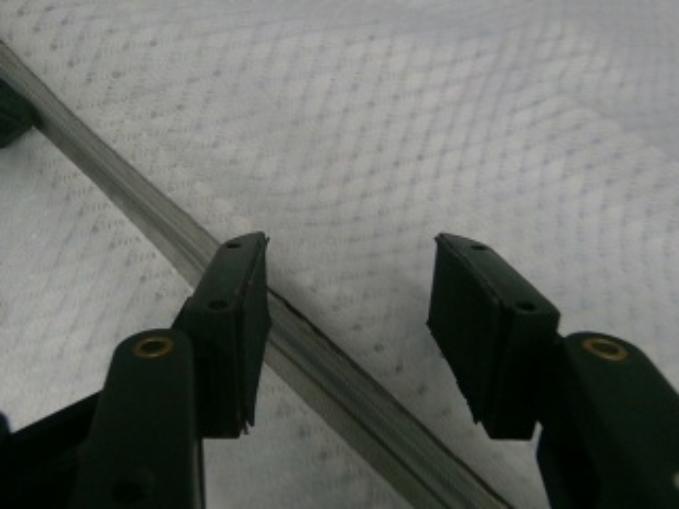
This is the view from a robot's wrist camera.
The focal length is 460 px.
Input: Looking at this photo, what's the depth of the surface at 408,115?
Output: approximately 0.154 metres
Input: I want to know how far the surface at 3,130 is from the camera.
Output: approximately 0.131 metres
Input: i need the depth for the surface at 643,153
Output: approximately 0.161 metres
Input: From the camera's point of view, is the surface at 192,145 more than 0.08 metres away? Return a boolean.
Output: true
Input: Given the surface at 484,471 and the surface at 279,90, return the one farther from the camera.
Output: the surface at 279,90
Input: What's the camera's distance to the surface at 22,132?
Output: approximately 0.136 metres
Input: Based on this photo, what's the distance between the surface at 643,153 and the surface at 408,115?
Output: approximately 0.081 metres
